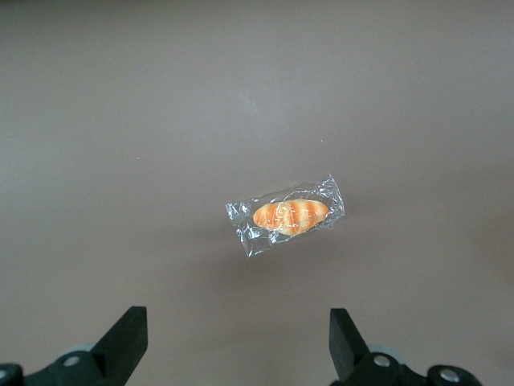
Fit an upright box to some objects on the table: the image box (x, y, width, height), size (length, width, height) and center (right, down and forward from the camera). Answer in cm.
- plastic wrapped bread: [226, 175, 119, 82], [20.5, 10.2, 3.3], [5.7, 4.3, 56.2] cm

